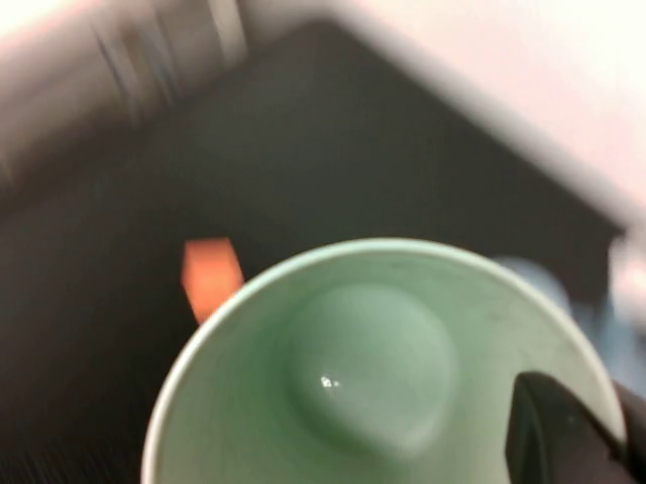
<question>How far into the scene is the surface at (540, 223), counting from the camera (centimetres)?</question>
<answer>55.8 cm, roughly.</answer>
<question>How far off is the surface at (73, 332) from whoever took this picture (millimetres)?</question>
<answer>Estimated at 519 mm.</answer>
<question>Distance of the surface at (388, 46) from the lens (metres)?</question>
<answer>Around 0.721 m.</answer>
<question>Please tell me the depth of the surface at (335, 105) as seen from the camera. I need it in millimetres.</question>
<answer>Maybe 666 mm.</answer>
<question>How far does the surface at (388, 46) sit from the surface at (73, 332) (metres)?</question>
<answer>approx 0.470 m</answer>
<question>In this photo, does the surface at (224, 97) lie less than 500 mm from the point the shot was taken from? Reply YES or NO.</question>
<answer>NO</answer>
